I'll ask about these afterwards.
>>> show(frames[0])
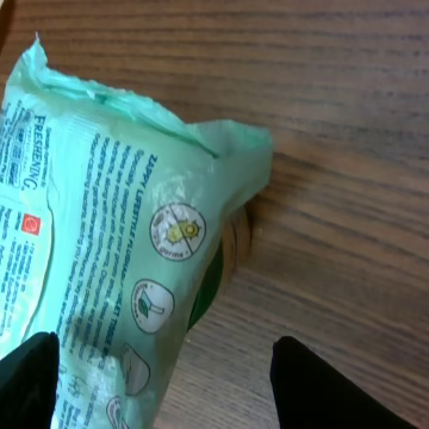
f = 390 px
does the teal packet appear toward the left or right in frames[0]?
Left.
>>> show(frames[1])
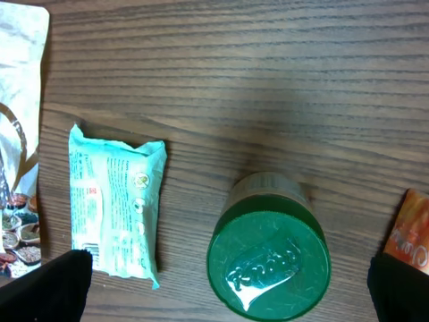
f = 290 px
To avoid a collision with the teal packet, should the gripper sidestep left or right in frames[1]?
Right.
